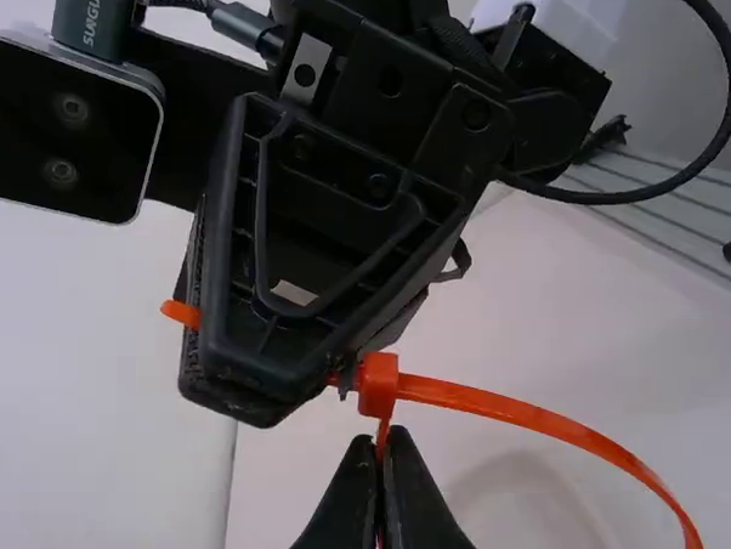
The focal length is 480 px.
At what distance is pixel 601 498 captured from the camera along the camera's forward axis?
39.7 centimetres

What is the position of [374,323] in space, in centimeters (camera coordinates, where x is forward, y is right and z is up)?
(9.2, 0.2, -1.0)

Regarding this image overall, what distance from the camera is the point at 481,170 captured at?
0.417ft

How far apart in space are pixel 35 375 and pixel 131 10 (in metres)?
0.537

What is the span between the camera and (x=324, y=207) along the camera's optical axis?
0.117m

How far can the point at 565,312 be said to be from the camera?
591mm

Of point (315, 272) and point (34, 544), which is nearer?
point (315, 272)

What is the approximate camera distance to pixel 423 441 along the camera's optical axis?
556mm

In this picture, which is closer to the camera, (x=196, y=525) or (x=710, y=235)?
(x=710, y=235)

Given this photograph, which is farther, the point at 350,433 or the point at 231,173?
the point at 350,433

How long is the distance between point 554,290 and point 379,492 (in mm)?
610

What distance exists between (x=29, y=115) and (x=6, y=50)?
1.5 cm

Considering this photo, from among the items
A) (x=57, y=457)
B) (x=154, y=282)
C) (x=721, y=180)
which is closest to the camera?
(x=57, y=457)

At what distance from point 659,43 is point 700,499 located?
737mm

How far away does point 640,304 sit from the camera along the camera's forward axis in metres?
0.534

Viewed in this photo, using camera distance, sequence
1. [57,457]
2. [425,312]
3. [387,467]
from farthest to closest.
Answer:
[425,312], [57,457], [387,467]

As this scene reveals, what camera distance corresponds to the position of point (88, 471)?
1.696 ft

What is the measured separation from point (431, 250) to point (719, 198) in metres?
0.606

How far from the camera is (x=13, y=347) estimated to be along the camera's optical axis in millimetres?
529

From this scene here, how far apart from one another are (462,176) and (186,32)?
0.740 meters

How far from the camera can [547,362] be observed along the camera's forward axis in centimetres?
54.6

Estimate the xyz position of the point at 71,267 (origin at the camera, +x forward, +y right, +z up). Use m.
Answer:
(0.690, -0.424, 0.010)

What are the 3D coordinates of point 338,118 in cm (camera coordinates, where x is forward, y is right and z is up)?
(12.7, -0.7, 4.2)
